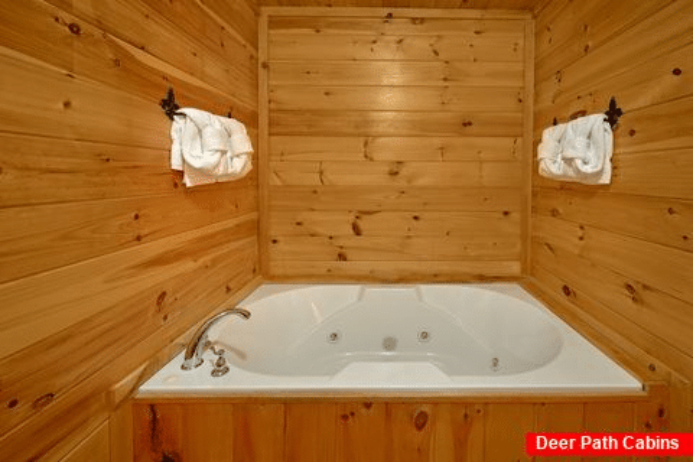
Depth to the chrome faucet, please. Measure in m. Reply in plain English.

The scene depth at the chrome faucet is 1.42 metres.

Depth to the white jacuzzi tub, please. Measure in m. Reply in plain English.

The scene depth at the white jacuzzi tub is 2.13 metres.

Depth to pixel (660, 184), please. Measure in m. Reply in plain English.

The scene depth at pixel (660, 184) is 1.31 metres.

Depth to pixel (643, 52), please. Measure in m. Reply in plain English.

The scene depth at pixel (643, 52) is 1.38 metres.

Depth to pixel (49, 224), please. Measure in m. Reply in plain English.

The scene depth at pixel (49, 224) is 1.02 metres.

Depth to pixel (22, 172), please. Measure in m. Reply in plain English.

The scene depth at pixel (22, 172) is 0.96 metres.

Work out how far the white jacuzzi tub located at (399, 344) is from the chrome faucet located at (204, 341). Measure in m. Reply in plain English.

A straight line from the white jacuzzi tub located at (399, 344) to the chrome faucet located at (204, 341) would be 1.01 metres long.

